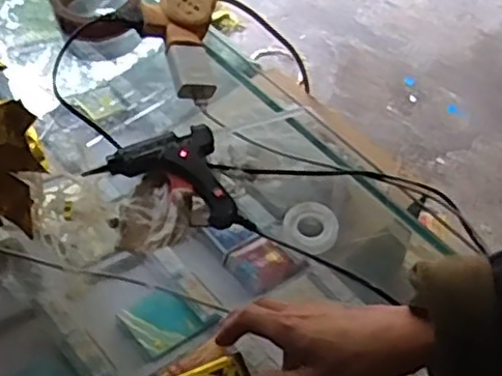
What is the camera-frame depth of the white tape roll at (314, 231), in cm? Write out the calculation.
Edges: (282, 228), (339, 228)
Actual span parallel to the image plane ~ 5.2 cm
Span in pixels = 339 - 282 = 57 px
Focal length ~ 680 px
Depth = focal length * actual span / span in pixels = 680 * 5.2 / 57 = 62.0 cm
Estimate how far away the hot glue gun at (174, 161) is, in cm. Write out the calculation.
Edges: (96, 168), (258, 232)
Actual span parallel to the image plane ~ 16.3 cm
Span in pixels = sqrt((258 - 96)**2 + (232 - 168)**2) = 174 px
Depth = focal length * actual span / span in pixels = 680 * 16.3 / 174 = 63.7 cm
